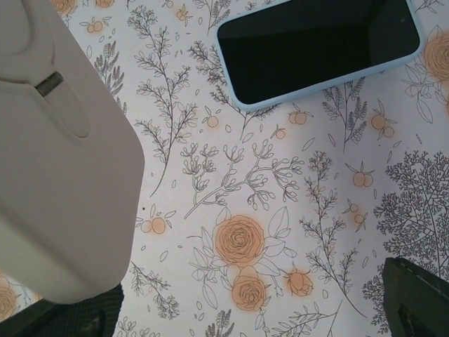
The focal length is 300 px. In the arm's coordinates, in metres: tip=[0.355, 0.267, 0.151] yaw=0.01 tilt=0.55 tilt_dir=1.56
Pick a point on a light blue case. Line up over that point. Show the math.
Light blue case: at (401, 61)
Spot straight below the gripper: (255, 233)
Gap right in the image: about 0.113 m
Gap up in the image: about 0.130 m
Image right, in the arm's axes = (cos(yaw), sin(yaw)) = (cos(0.01), sin(0.01)) = (1.000, 0.010)
Image up, in the arm's axes = (-sin(yaw), cos(yaw)) = (-0.010, 1.000)
Move = gap right * image right + gap up * image up = 0.113 * (1.000, 0.010) + 0.130 * (-0.010, 1.000) = (0.112, 0.131) m
New position = tip + move = (0.355, 0.267) + (0.112, 0.131) = (0.467, 0.398) m
Length of the move = sqrt(0.112^2 + 0.131^2) = 0.172 m
Lined up before the move (within 0.02 m)? 0.172 >= 0.02, so no
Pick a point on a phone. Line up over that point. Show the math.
Phone: at (300, 45)
Spot straight below the gripper: (255, 233)
Gap right in the image: about 0.036 m
Gap up in the image: about 0.143 m
Image right, in the arm's axes = (cos(yaw), sin(yaw)) = (cos(0.01), sin(0.01)) = (1.000, 0.010)
Image up, in the arm's axes = (-sin(yaw), cos(yaw)) = (-0.010, 1.000)
Move = gap right * image right + gap up * image up = 0.036 * (1.000, 0.010) + 0.143 * (-0.010, 1.000) = (0.035, 0.143) m
New position = tip + move = (0.355, 0.267) + (0.035, 0.143) = (0.390, 0.410) m
Length of the move = sqrt(0.035^2 + 0.143^2) = 0.147 m
Lined up before the move (within 0.02 m)? 0.147 >= 0.02, so no
